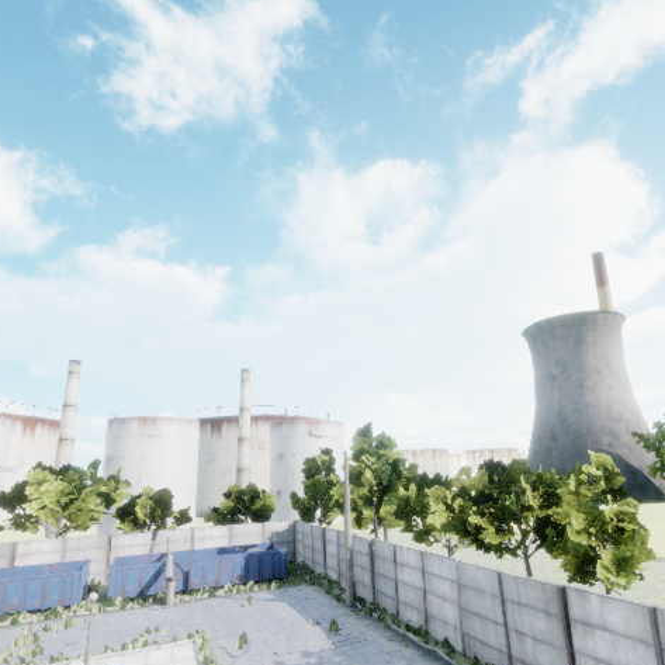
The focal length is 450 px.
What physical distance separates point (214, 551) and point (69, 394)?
42262mm

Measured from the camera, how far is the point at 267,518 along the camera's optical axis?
43.5m

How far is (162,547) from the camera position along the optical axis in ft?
122

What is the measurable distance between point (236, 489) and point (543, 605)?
3517 cm

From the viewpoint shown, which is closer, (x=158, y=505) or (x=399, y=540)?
(x=158, y=505)

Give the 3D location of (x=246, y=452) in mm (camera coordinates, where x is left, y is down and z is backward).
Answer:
(13169, 19580, -70794)

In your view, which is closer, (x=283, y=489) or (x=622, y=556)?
(x=622, y=556)

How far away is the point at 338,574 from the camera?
3025 cm

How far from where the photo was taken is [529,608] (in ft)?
45.8

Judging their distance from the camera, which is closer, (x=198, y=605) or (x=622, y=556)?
(x=622, y=556)

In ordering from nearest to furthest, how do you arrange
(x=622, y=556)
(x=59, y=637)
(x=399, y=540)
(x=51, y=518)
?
(x=622, y=556) < (x=59, y=637) < (x=51, y=518) < (x=399, y=540)

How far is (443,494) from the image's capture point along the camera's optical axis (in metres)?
24.9

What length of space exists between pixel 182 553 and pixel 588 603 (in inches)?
1233

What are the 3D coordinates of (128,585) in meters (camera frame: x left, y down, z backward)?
(13.36, 17.07, -29.65)

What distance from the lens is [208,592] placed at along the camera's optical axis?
1196 inches

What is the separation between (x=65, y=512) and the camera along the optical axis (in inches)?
1485

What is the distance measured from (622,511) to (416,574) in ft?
32.4

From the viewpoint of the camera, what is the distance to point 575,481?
17.9 m

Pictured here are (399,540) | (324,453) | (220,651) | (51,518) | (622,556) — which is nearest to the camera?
(622,556)

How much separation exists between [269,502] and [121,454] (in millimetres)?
32528

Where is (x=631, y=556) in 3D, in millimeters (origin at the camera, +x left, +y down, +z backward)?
(-12468, 9420, -16815)

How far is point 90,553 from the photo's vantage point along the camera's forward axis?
116 ft

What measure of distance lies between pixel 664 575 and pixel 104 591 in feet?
130
